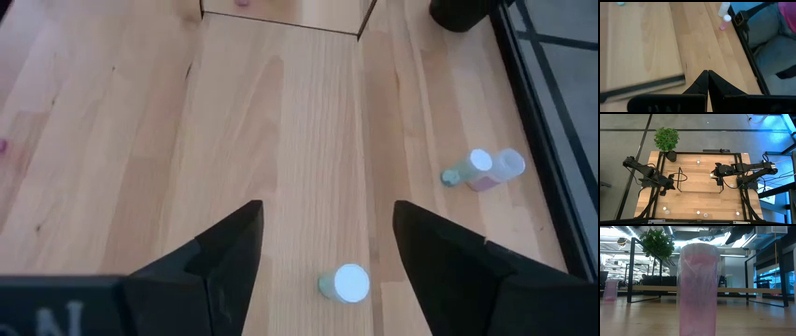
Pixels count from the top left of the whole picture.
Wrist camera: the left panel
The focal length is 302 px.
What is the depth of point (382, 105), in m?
0.42
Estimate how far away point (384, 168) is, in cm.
37.9
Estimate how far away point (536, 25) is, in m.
2.01
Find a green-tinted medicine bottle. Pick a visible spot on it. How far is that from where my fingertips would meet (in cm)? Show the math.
Where the fingertips would meet: pixel (328, 217), depth ≈ 10.9 cm
Green-tinted medicine bottle: pixel (341, 282), depth ≈ 21.7 cm
Forward = object depth - fingertip depth = 21.7 - 10.9 = 10.8 cm
Right of the fingertips ≈ 2.0 cm
Down from the fingertips ≈ 6.5 cm
Distance = √(forward² + right² + down²) = √(10.8² + 2.0² + 6.5²) = 12.8 cm
